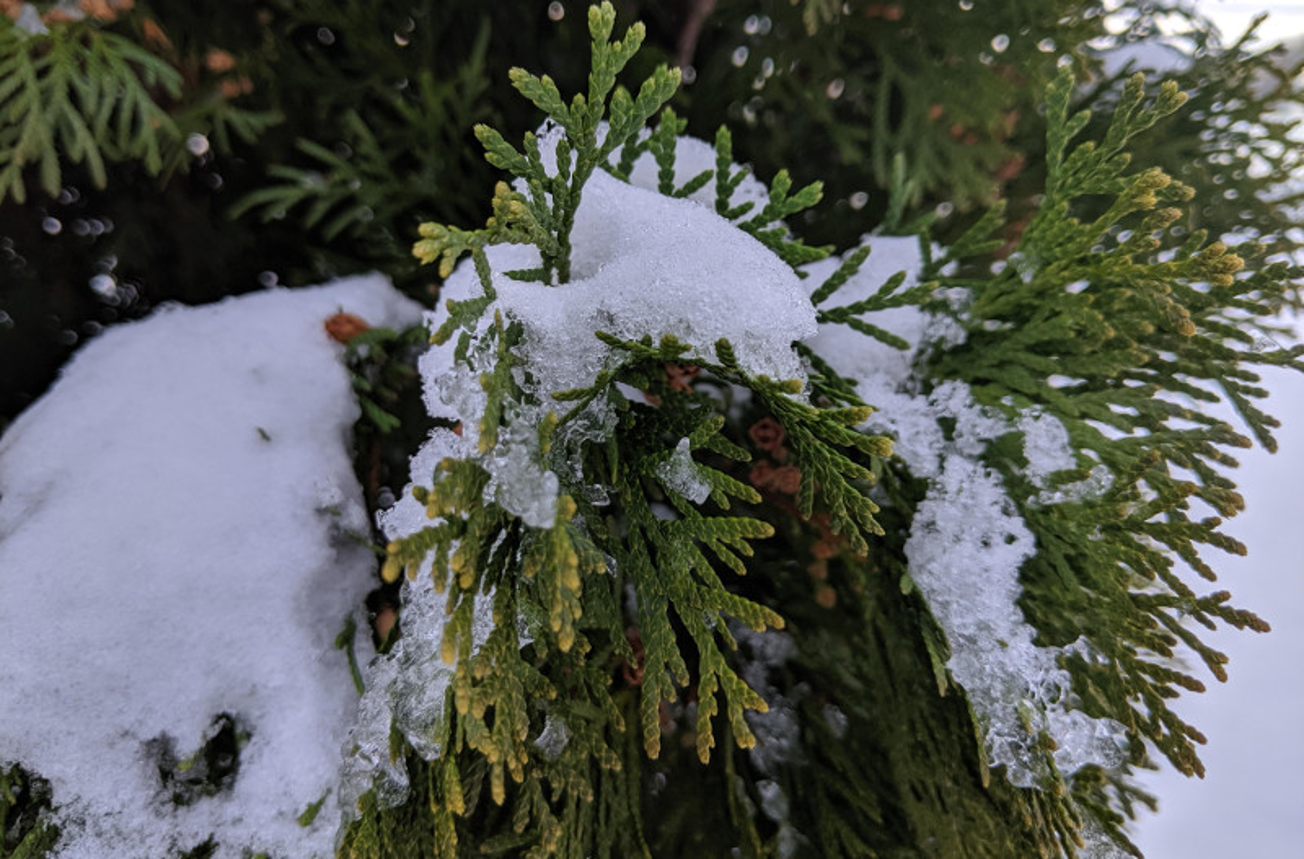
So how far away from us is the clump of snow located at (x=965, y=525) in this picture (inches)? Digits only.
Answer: 7.6
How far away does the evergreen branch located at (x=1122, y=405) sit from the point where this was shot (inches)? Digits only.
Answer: 7.8
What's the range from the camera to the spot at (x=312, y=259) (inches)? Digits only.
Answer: 10.2
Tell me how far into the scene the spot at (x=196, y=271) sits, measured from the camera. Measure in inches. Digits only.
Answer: 9.8
